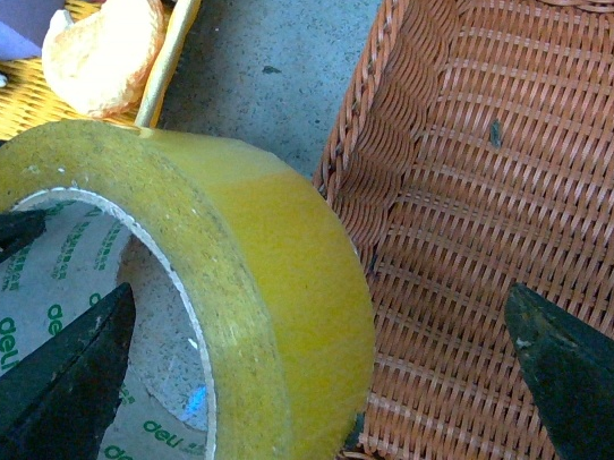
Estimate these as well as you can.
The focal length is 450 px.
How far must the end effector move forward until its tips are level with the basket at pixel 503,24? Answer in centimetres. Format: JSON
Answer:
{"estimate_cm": 20.7}
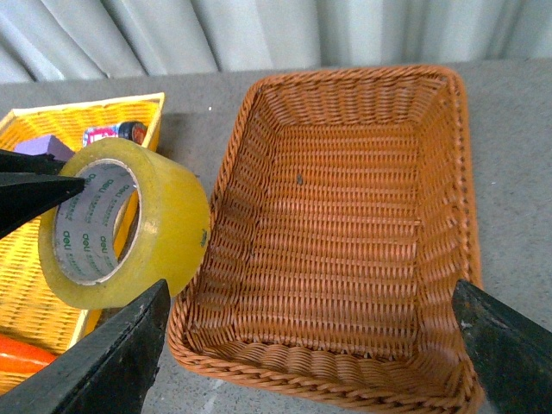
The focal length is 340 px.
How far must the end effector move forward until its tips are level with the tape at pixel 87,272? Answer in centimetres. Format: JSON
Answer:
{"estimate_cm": 10.4}
